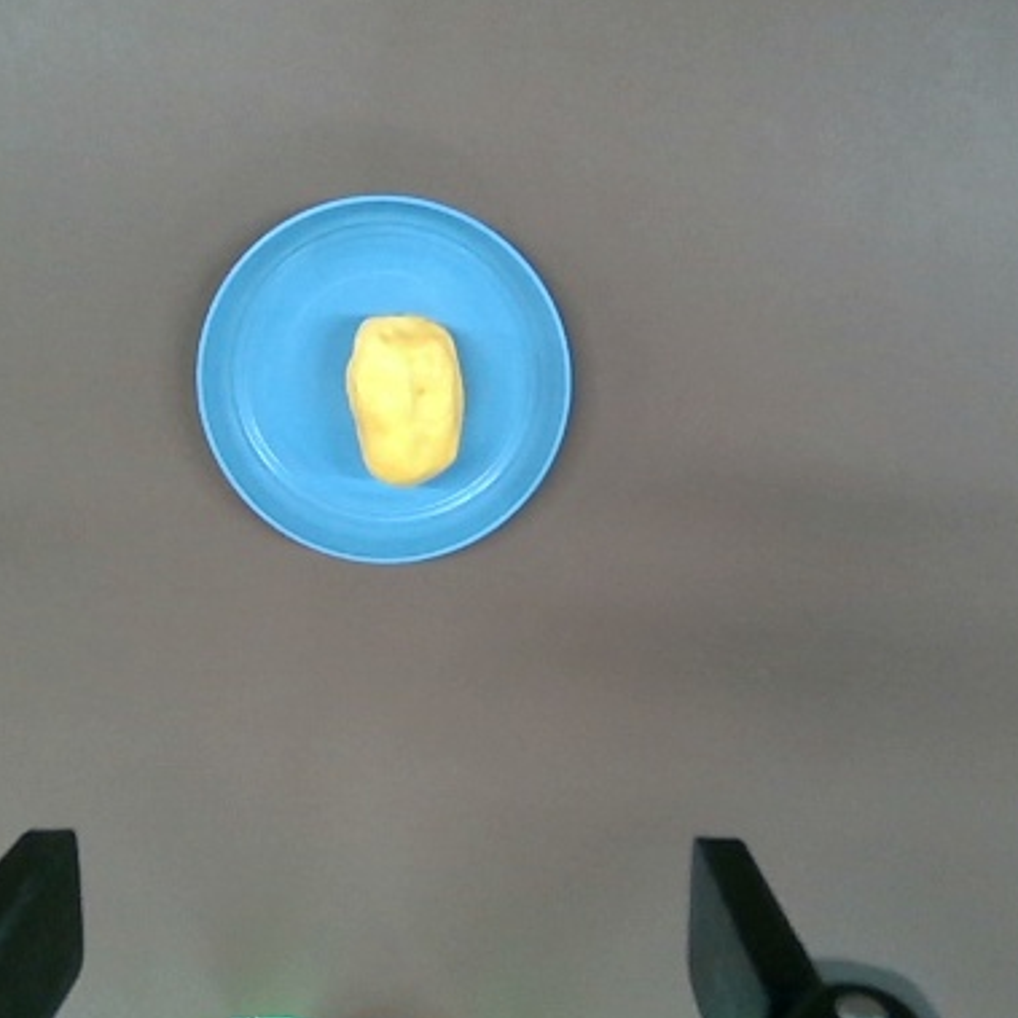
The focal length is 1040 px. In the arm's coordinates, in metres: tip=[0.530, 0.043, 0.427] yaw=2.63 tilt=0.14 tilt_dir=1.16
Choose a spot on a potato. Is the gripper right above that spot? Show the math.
Potato: pixel (404, 396)
Going straight down, the gripper lands at: (424, 410)
Offset right in the image ≈ -0.010 m
Offset up in the image ≈ 0.007 m
Image right, in the arm's axes = (cos(yaw), sin(yaw)) = (cos(2.63), sin(2.63)) = (-0.872, 0.490)
Image up, in the arm's axes = (-sin(yaw), cos(yaw)) = (-0.490, -0.872)
Move = offset right * image right + offset up * image up = -0.010 * (-0.872, 0.490) + 0.007 * (-0.490, -0.872) = (0.005, -0.011) m
New position = tip + move = (0.530, 0.043) + (0.005, -0.011) = (0.535, 0.032) m
Length of the move = sqrt(0.005^2 + (-0.011)^2) = 0.012 m
Lined up (within 0.02 m)? 0.012 < 0.02, so yes
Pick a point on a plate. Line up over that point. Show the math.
Plate: pixel (267, 374)
Going straight down, the gripper lands at: (424, 410)
Offset right in the image ≈ -0.086 m
Offset up in the image ≈ 0.014 m
Image right, in the arm's axes = (cos(yaw), sin(yaw)) = (cos(2.63), sin(2.63)) = (-0.872, 0.490)
Image up, in the arm's axes = (-sin(yaw), cos(yaw)) = (-0.490, -0.872)
Move = offset right * image right + offset up * image up = -0.086 * (-0.872, 0.490) + 0.014 * (-0.490, -0.872) = (0.068, -0.054) m
New position = tip + move = (0.530, 0.043) + (0.068, -0.054) = (0.598, -0.011) m
Length of the move = sqrt(0.068^2 + (-0.054)^2) = 0.087 m
Lined up before moving (within 0.02 m)? 0.087 >= 0.02, so no
